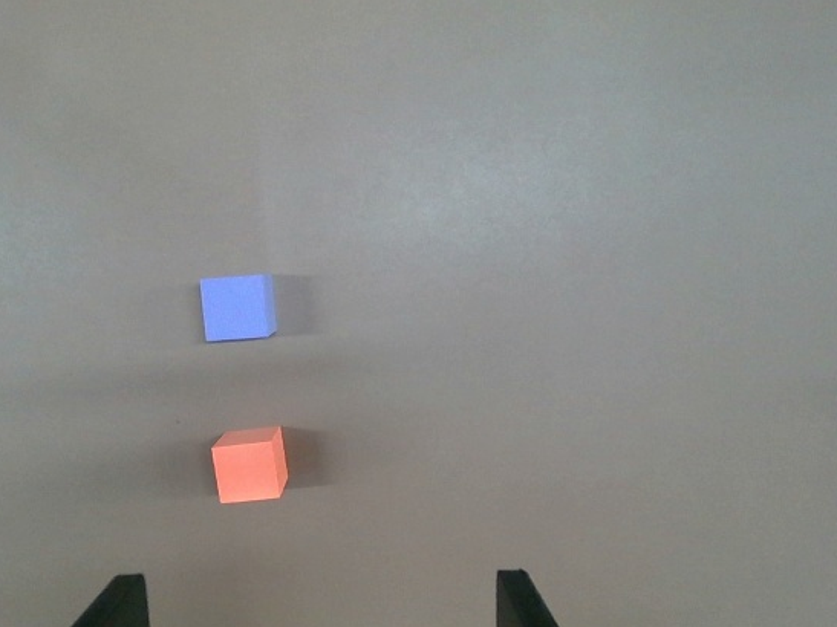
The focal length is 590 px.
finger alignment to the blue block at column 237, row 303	0.103 m to the left / 0.073 m up
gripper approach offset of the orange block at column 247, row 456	0.419 m
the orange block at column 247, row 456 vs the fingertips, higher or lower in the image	higher
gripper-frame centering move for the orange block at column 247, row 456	0.099 m to the left / 0.079 m down
